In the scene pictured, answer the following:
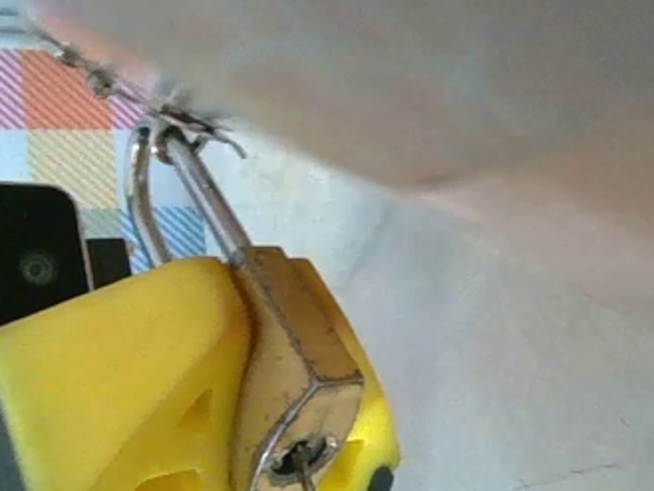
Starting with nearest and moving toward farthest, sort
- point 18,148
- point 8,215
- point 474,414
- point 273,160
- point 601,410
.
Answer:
1. point 8,215
2. point 601,410
3. point 474,414
4. point 273,160
5. point 18,148

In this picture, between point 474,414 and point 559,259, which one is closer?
point 559,259

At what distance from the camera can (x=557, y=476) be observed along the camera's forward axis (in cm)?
25.4

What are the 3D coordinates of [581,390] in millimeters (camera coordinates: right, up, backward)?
(80, -46, -240)

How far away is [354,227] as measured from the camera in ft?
1.37

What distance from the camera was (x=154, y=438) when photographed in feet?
0.32

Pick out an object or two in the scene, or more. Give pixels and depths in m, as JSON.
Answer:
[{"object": "padlock", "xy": [289, 388], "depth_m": 0.097}, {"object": "keyhole", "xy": [305, 456], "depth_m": 0.104}]

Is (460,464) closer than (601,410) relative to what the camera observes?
No

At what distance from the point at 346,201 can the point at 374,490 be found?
305mm

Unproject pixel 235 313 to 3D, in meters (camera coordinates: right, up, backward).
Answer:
(-0.012, -0.009, -0.101)

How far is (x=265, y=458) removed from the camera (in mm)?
101

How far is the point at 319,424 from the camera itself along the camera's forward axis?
0.10m

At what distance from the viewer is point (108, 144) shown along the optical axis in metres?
0.87

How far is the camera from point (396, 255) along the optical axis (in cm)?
36.8

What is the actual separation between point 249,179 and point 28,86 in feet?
1.21

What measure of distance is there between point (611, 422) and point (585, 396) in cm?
1.4

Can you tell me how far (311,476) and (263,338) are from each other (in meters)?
0.02

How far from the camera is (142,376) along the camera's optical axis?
9.9 cm
